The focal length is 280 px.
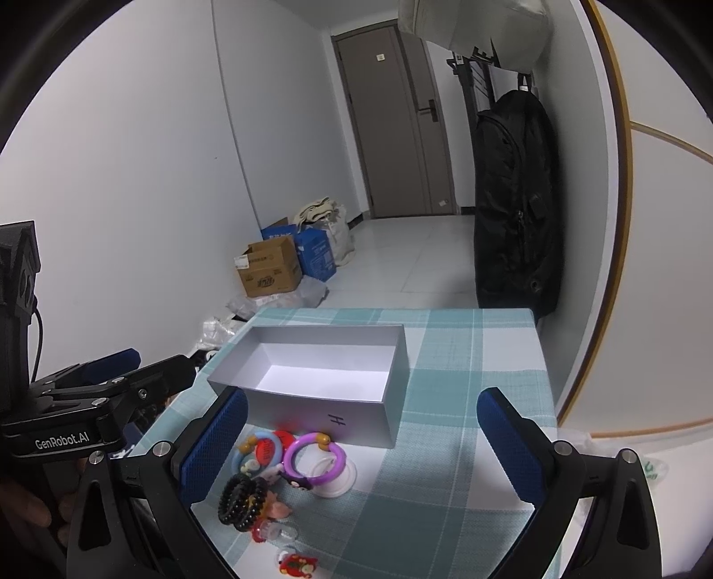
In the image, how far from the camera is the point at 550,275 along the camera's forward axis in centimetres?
38.6

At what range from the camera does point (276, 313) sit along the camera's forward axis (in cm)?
45.6

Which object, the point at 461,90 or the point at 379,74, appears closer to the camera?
the point at 461,90

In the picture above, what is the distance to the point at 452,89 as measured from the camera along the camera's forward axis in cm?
166.3

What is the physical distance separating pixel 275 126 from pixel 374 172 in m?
1.20

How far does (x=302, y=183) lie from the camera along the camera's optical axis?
172.5cm

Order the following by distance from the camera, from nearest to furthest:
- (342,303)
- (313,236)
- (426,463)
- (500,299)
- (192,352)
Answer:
(426,463)
(500,299)
(192,352)
(342,303)
(313,236)

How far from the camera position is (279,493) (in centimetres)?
18.4

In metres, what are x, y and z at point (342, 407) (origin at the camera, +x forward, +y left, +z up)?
(0.191, 0.016, -0.072)

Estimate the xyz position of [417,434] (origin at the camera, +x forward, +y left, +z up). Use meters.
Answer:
(0.217, -0.047, -0.109)

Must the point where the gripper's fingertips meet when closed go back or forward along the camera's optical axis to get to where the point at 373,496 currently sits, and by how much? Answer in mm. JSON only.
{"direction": "forward", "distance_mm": 45}

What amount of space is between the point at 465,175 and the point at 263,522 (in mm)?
2536

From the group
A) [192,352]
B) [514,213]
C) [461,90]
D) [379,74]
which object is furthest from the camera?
[379,74]

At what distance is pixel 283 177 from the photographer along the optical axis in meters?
1.53

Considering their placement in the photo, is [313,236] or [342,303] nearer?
[342,303]

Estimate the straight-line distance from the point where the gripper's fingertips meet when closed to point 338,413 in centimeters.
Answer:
8.2

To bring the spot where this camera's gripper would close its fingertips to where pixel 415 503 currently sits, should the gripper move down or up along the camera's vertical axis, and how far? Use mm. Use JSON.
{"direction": "down", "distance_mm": 106}

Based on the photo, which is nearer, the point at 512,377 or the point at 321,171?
the point at 512,377

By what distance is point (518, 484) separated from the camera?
0.203ft

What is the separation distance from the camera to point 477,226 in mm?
456

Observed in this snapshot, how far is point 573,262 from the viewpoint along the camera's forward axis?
13.36 inches

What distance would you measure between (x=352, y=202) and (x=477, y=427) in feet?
8.19

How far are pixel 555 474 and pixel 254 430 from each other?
0.888 feet

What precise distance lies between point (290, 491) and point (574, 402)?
454 mm

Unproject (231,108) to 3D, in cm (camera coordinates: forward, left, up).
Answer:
(104.9, 70.5, 106.8)

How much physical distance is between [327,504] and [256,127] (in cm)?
171.2

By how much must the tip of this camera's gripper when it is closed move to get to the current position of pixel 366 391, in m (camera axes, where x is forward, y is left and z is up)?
(0.145, -0.002, -0.048)
